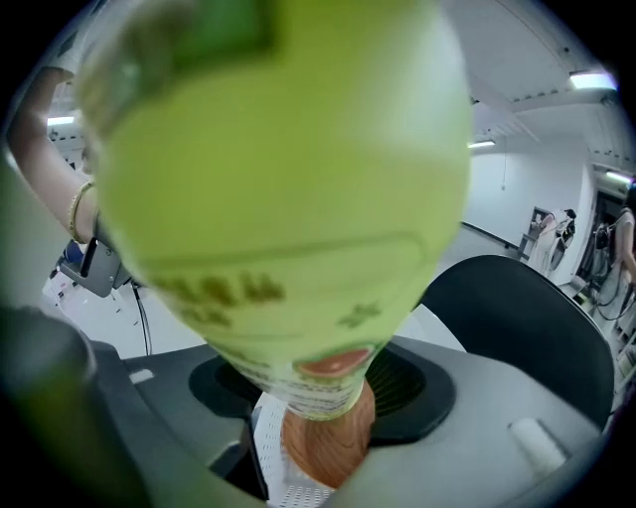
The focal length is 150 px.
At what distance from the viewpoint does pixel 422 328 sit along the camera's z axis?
0.24m

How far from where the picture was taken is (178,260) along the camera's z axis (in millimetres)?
51

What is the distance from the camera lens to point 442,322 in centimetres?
25.2

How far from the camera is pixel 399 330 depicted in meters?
0.29

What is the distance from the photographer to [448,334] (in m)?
0.23

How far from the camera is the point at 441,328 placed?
0.809 feet
